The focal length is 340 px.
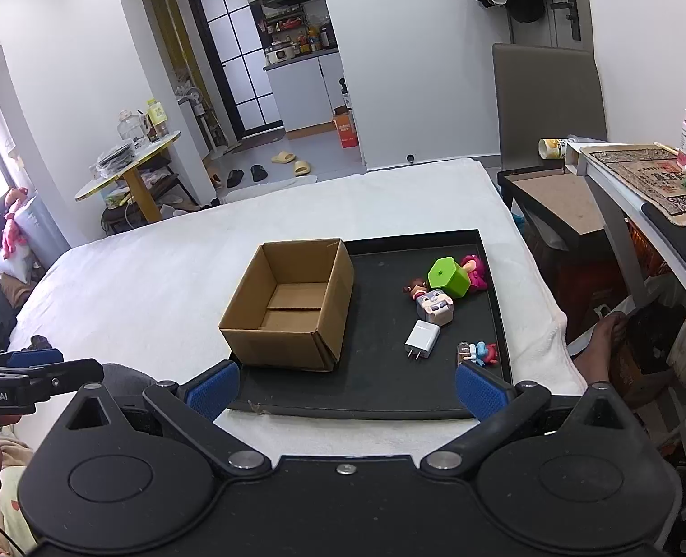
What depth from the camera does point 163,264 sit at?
2.848 ft

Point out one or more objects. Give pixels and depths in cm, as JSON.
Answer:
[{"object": "green hexagonal block", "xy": [447, 278], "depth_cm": 49.1}, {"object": "desk", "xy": [612, 184], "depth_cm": 30.6}, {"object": "pink doll", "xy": [474, 268], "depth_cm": 52.4}, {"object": "empty cardboard box", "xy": [291, 304], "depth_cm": 59.0}, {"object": "black tray", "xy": [373, 390], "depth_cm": 44.6}, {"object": "white charger", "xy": [422, 340], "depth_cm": 46.6}]

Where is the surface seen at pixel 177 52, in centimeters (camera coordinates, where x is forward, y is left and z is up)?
(258.8, 171.6, 233.0)

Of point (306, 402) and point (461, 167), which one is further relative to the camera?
point (461, 167)

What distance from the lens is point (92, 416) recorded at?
0.221 feet

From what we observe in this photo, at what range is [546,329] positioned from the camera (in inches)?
16.73

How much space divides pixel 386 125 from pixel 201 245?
4.293ft

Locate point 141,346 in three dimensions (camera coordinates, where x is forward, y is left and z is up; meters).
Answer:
(0.631, 0.441, -0.147)

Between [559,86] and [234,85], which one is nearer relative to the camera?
[559,86]

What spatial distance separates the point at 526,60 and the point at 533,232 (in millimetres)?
551

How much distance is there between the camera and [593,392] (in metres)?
0.07

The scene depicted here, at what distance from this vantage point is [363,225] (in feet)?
2.48

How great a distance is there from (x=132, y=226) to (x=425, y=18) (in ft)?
6.18

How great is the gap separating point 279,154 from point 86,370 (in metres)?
2.65

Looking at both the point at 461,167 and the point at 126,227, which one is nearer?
the point at 461,167

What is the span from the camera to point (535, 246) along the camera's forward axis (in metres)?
0.66

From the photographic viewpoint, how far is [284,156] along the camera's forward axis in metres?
2.45

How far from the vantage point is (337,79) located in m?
2.51
